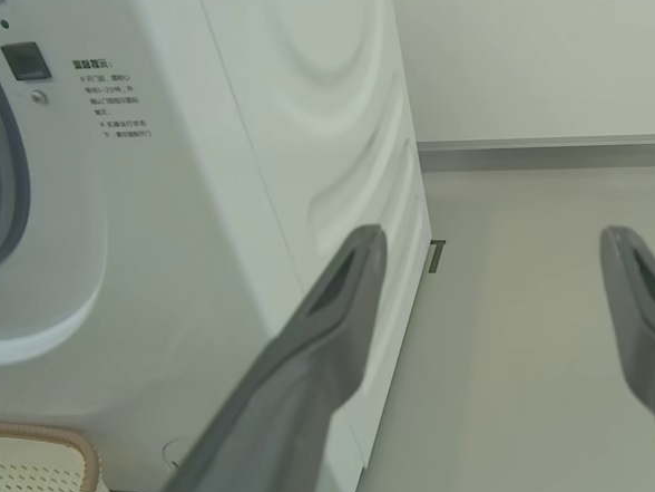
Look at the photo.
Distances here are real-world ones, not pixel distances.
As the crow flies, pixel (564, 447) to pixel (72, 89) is 549 millimeters.
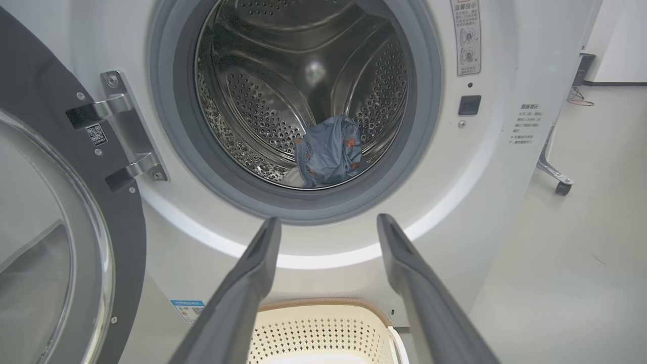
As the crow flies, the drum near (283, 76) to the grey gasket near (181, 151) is 375 millimeters.
